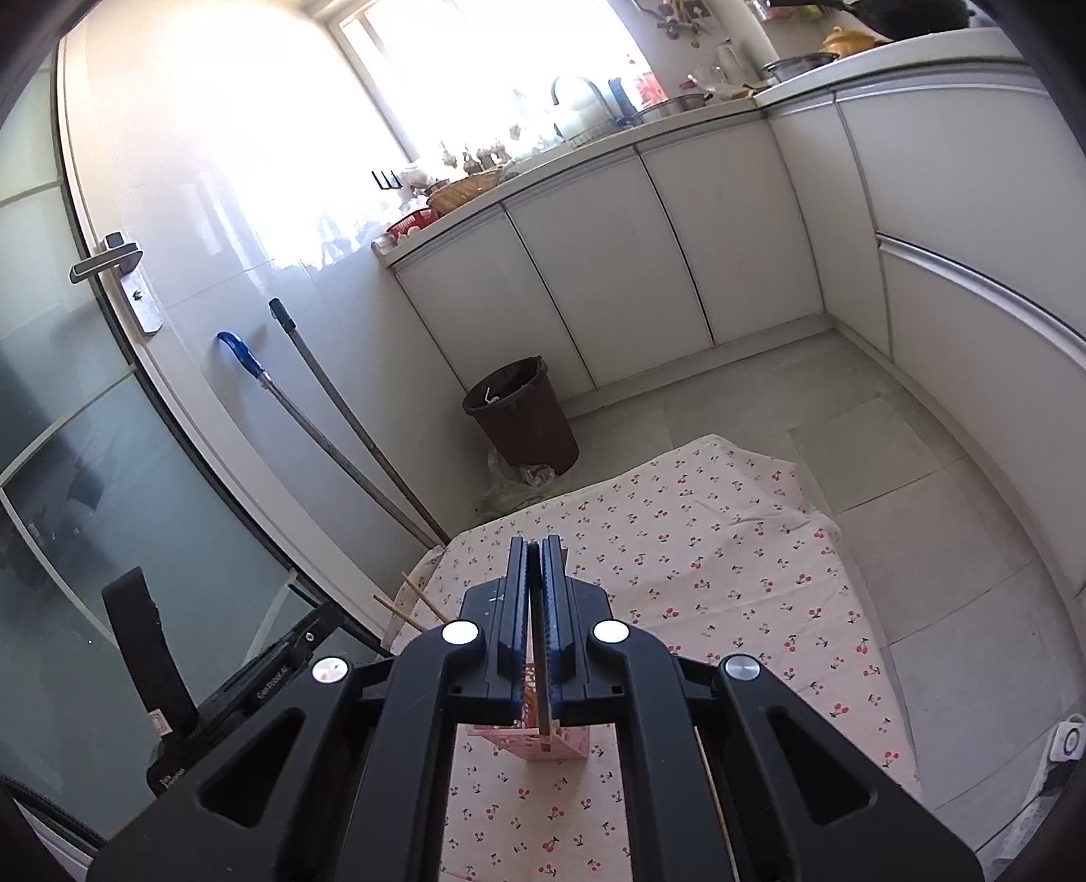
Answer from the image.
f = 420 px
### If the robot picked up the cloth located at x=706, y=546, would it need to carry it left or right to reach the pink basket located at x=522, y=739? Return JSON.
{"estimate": "left"}

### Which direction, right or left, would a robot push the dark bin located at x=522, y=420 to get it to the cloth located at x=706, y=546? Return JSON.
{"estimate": "right"}

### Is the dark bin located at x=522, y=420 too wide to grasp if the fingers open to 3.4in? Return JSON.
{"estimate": true}

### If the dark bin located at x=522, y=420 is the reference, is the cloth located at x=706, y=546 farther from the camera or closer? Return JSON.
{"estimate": "closer"}

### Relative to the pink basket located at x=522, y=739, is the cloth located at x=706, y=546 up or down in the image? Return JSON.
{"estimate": "up"}

